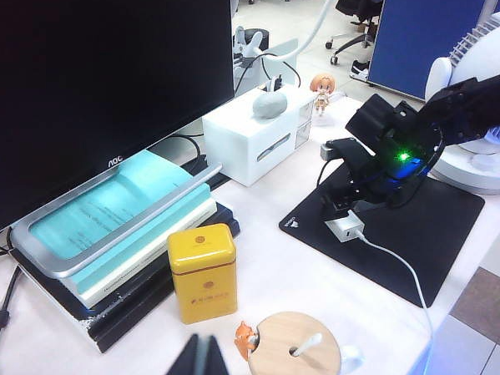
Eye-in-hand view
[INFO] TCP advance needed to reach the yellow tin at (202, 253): 31.0 cm.
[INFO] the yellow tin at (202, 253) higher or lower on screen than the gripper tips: Higher.
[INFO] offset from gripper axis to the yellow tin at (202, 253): Left 4.1 cm / down 21.9 cm.
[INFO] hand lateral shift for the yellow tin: Left 4.1 cm.
